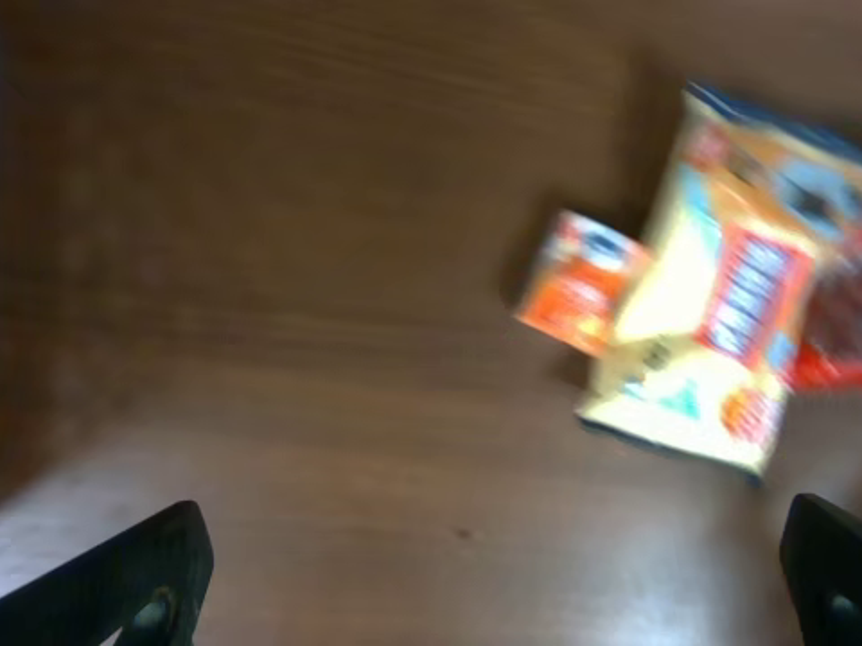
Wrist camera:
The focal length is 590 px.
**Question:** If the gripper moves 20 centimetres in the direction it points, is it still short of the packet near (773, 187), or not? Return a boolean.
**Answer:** true

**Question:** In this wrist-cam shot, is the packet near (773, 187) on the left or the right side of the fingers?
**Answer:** right

